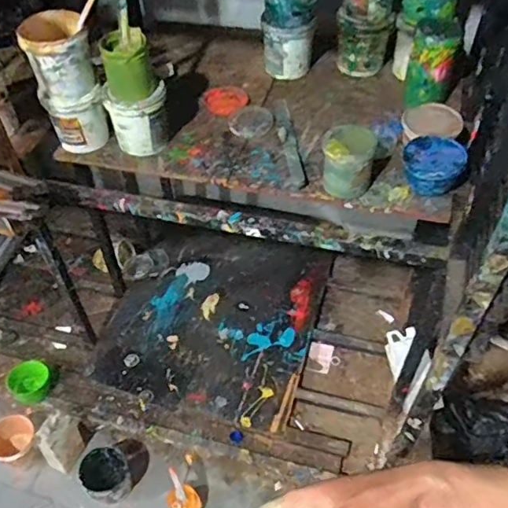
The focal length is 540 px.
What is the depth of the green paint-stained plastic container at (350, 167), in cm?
101.6
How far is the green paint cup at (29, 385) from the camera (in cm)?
156.8
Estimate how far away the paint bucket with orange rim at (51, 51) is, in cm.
105.7
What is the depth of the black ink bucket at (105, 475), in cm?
146.9
